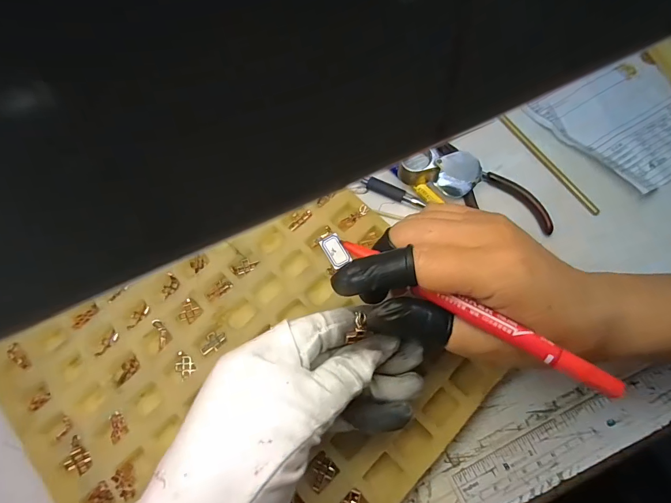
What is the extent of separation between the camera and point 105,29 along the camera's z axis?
1.346 feet

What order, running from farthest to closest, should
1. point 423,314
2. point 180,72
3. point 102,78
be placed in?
point 180,72 > point 102,78 > point 423,314

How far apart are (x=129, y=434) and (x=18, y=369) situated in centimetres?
8.5

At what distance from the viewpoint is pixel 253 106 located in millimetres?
521

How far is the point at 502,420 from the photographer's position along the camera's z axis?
0.225 meters

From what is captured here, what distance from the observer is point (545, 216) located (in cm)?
26.3

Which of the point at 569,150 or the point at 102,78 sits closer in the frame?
the point at 569,150

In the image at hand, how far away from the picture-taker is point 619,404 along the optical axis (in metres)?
0.225

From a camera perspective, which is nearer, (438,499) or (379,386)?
(379,386)

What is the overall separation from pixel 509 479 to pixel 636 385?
3.95 inches

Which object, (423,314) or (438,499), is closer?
(423,314)

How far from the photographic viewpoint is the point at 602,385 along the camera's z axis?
14.5 centimetres

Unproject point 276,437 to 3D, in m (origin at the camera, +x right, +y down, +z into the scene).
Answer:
(-0.024, 0.075, 0.147)

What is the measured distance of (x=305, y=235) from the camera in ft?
0.854

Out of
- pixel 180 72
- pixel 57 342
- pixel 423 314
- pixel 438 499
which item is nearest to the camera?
pixel 423 314

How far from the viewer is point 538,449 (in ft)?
0.717

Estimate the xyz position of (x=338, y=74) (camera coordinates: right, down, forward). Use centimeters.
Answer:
(0.4, -24.7, 50.9)

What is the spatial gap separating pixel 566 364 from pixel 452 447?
105mm

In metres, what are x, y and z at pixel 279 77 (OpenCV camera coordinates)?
(-0.078, -0.245, 0.515)

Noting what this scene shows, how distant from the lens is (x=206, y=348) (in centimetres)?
24.4

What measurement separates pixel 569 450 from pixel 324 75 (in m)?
0.495

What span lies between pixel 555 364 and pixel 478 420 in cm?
9.5

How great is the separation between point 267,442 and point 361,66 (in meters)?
0.483
